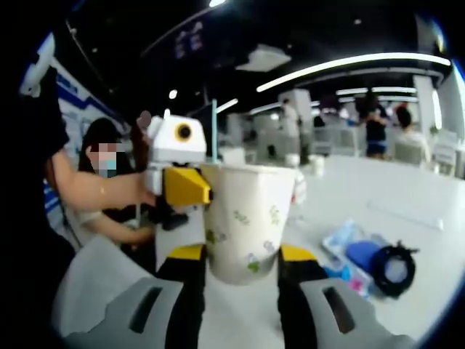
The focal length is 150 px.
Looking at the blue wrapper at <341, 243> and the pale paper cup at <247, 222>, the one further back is the blue wrapper.
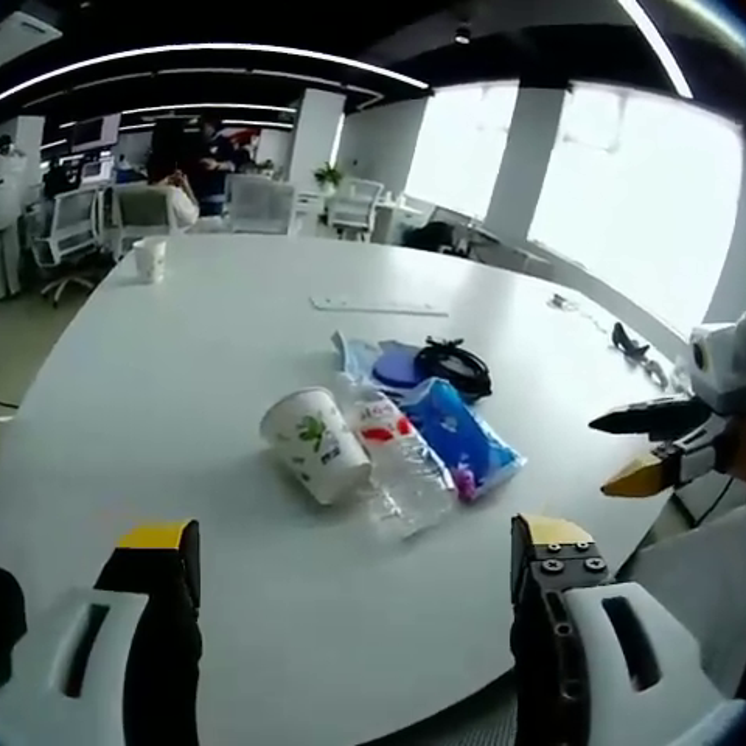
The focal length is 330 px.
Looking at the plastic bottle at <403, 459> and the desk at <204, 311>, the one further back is the desk.
